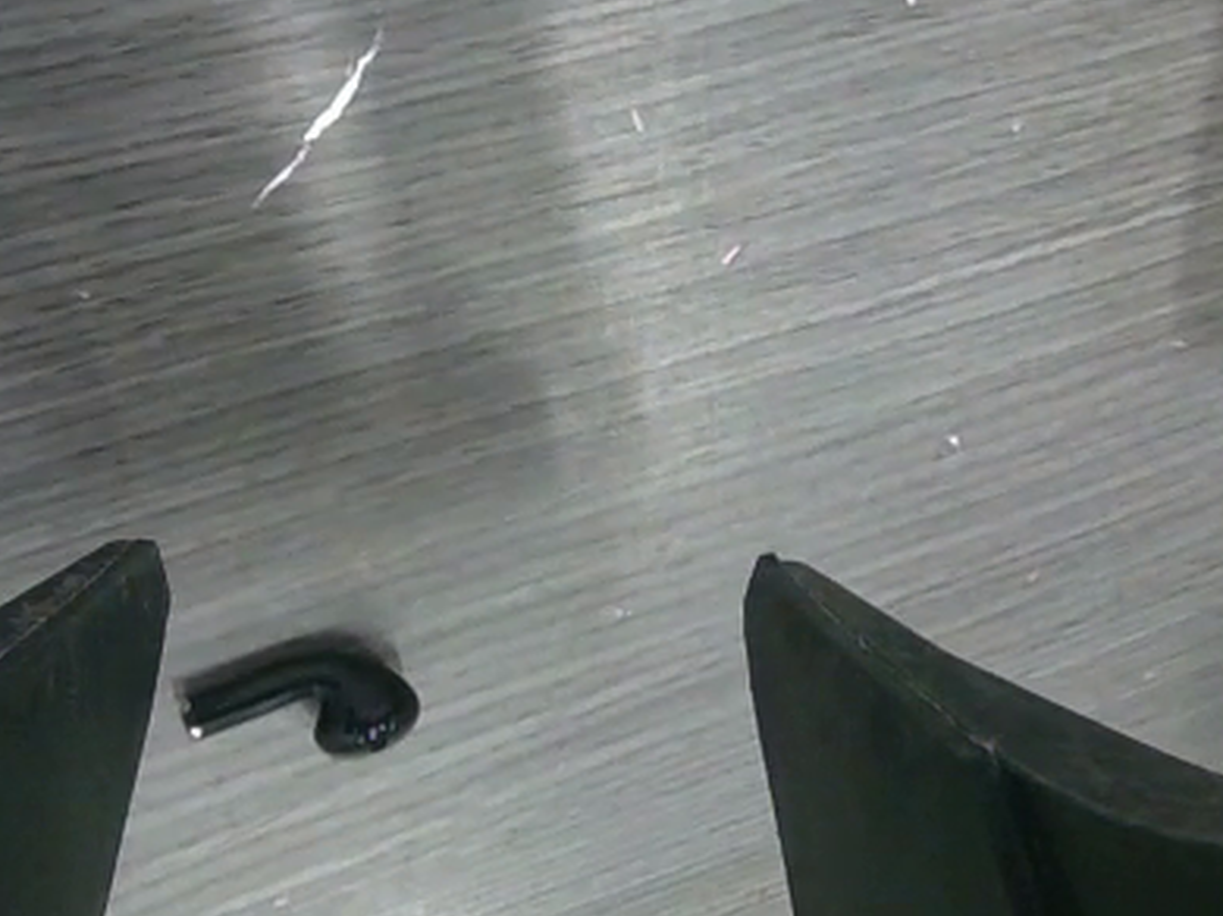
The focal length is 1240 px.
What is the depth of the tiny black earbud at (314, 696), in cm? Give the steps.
Real span ≈ 3.3 cm
Edges: (180, 696), (415, 696)
Apparent span = 415 − 180 = 235 px
Depth = focal length × real span / apparent span = 1240 × 3.3 / 235 = 17.4 cm
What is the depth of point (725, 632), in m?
0.197
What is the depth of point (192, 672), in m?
0.171
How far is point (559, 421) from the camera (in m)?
0.174
